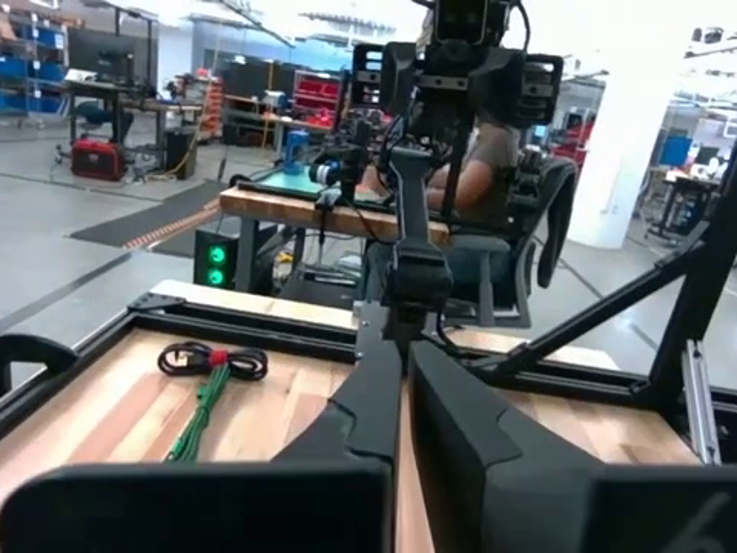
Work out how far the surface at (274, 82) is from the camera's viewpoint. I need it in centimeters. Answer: 510.7 cm
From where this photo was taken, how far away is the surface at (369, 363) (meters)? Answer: 0.093 m
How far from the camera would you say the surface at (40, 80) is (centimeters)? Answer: 501.8 cm
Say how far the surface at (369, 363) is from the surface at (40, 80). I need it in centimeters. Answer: 627.2 cm
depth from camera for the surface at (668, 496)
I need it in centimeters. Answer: 3.5 cm
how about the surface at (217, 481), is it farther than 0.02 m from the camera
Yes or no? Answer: yes
